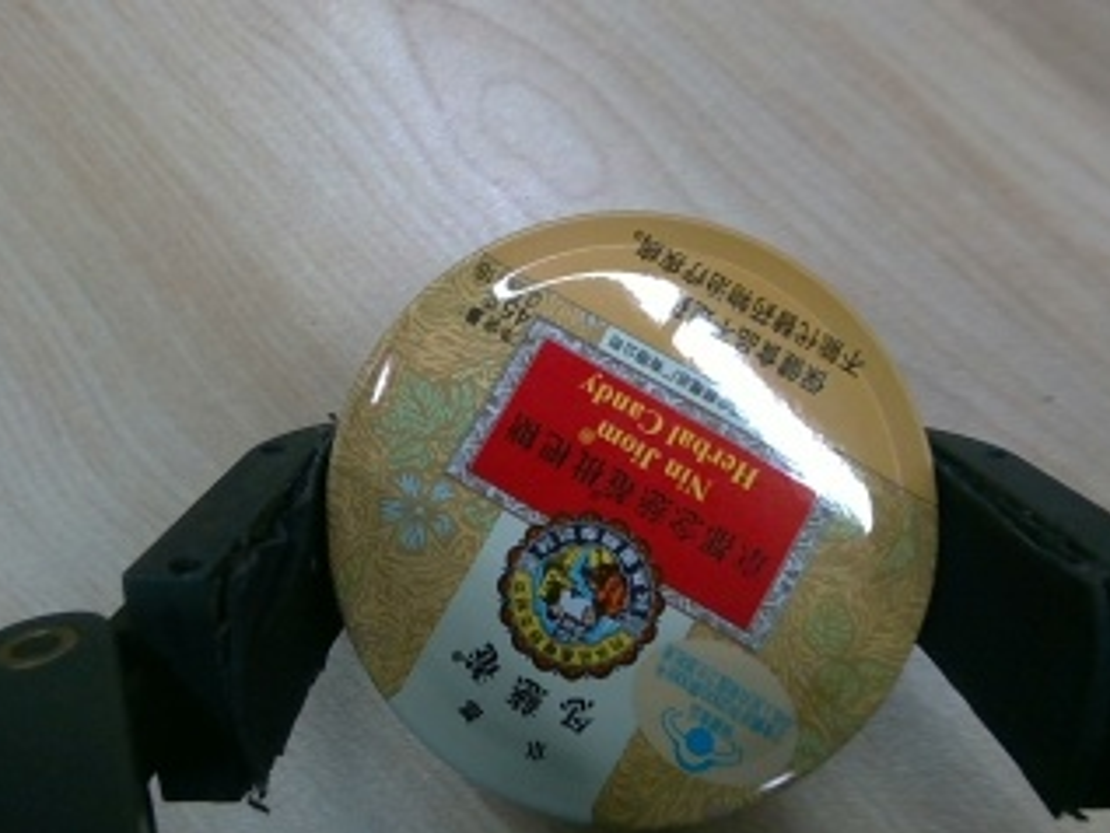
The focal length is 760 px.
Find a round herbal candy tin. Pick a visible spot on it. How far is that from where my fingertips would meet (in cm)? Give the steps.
Where the fingertips would meet: at (612, 463), depth ≈ 11.2 cm
Round herbal candy tin: at (632, 502), depth ≈ 7.4 cm
Forward = object depth - fingertip depth = 7.4 - 11.2 = -3.8 cm
Right of the fingertips ≈ -0.1 cm
Down from the fingertips ≈ 0.2 cm
Total distance = √(forward² + right² + down²) = √((-3.8)² + (-0.1)² + 0.2²) = 3.8 cm
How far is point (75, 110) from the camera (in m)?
0.12
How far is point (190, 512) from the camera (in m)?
0.07
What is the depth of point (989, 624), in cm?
7.4
